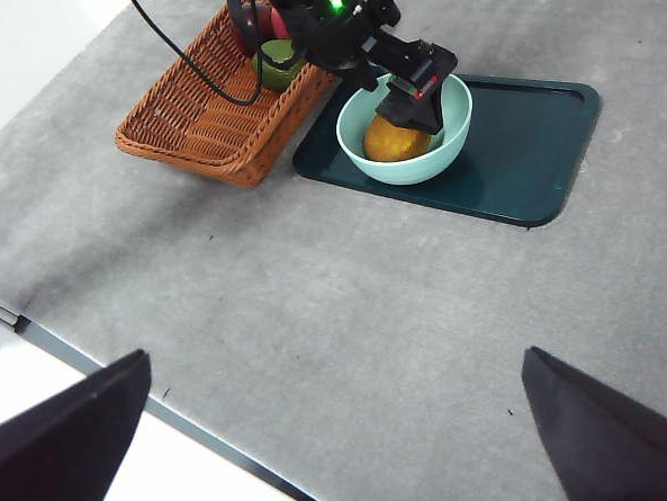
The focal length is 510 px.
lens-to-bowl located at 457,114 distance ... 45.0 centimetres.
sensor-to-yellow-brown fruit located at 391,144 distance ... 44.8 centimetres.
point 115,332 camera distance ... 48.4 centimetres.
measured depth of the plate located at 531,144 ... 45.4 centimetres.
